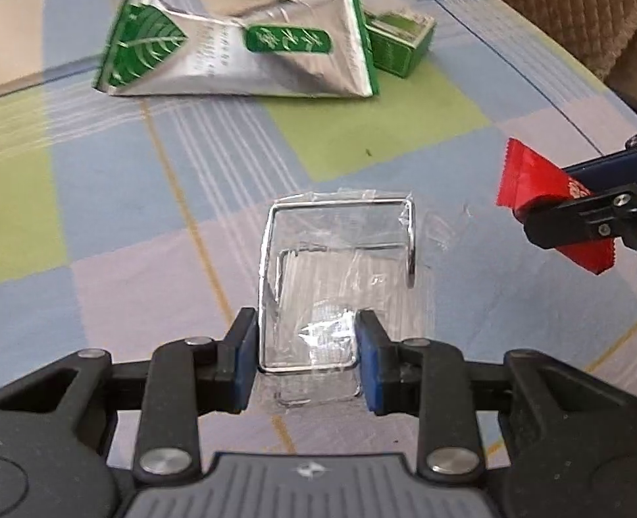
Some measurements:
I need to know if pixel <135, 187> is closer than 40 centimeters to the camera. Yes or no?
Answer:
Yes.
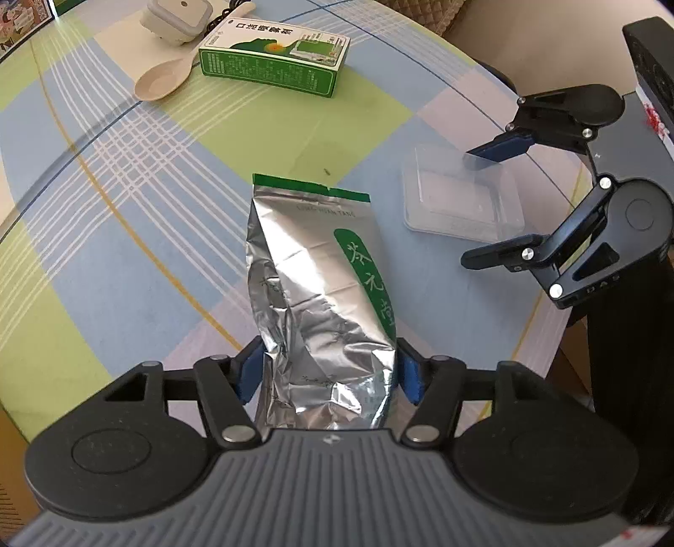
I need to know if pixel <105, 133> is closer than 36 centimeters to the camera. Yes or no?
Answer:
Yes.
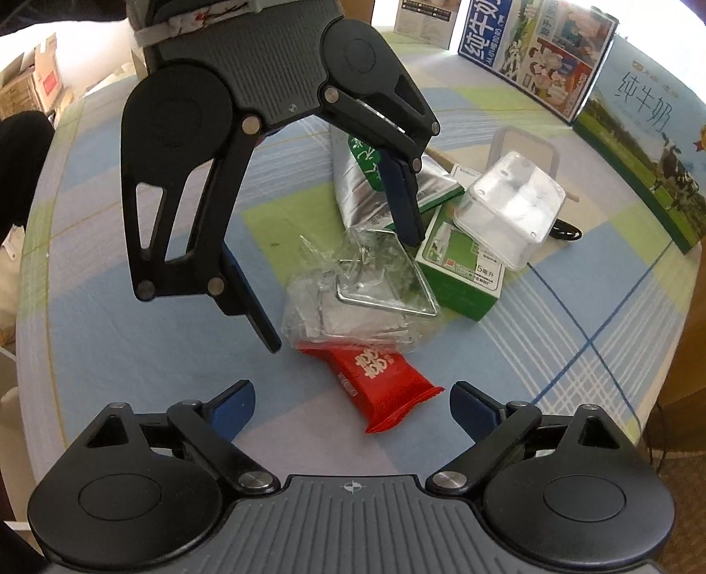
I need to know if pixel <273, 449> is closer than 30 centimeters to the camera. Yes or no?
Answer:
Yes.
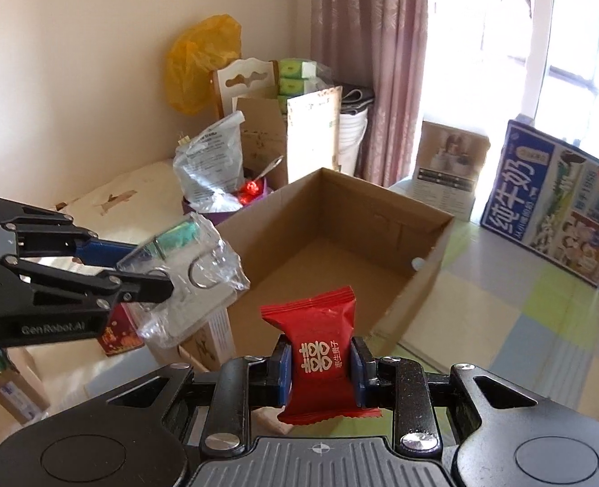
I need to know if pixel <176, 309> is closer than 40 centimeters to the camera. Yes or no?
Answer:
Yes.
